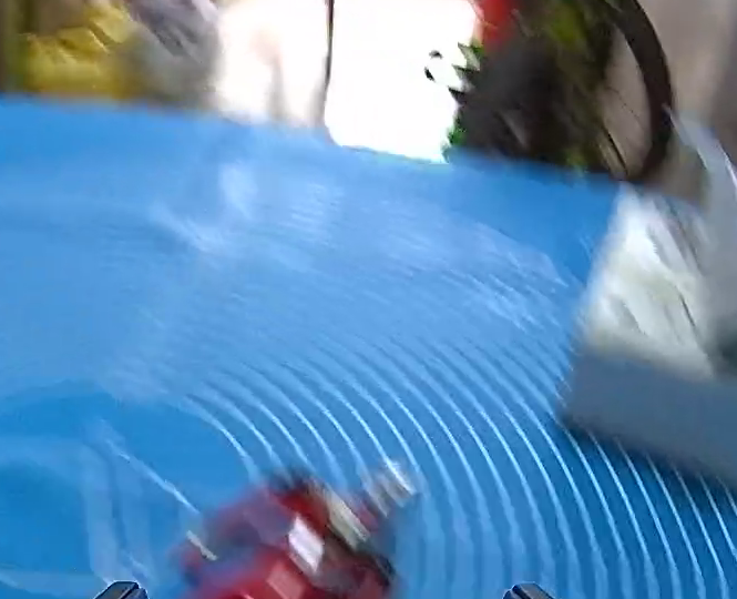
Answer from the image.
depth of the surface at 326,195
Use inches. 18.3 inches
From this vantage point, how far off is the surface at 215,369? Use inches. 13.0 inches
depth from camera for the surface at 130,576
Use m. 0.243 metres
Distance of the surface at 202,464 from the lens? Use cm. 28.7 centimetres
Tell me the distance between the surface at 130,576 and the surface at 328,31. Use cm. 175.6 centimetres
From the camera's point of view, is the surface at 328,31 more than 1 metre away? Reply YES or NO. YES
